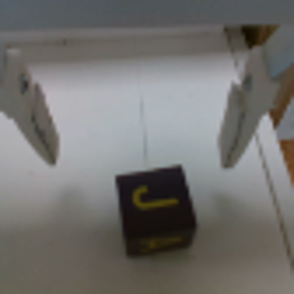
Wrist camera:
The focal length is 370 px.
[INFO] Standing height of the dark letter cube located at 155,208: 35mm
